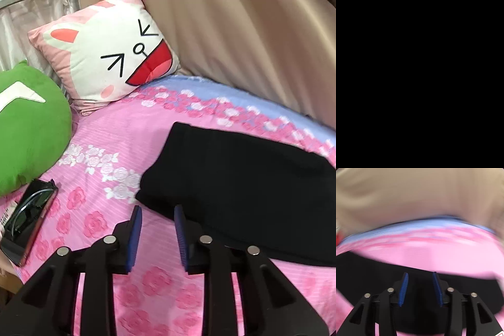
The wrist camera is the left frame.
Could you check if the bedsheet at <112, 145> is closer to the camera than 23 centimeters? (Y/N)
N
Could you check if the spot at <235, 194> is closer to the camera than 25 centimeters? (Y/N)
Y
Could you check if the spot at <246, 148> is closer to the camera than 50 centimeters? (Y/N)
Y
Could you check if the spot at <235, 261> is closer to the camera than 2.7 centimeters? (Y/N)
N
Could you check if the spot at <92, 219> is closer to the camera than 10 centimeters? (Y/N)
N
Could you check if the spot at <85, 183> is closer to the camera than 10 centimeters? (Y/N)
N
